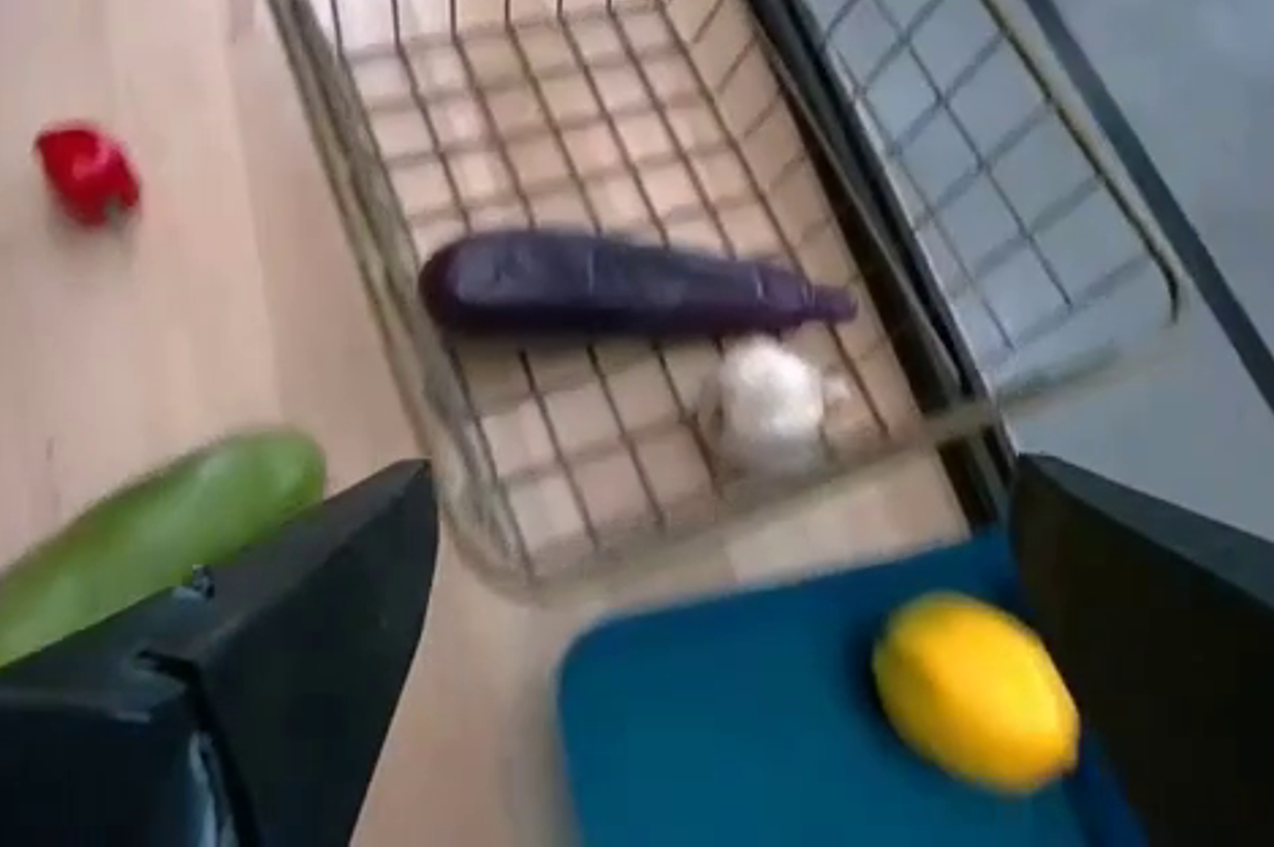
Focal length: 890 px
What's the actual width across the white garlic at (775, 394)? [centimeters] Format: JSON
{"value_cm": 4.2}
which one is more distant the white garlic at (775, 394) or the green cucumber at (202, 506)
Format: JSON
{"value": "white garlic"}
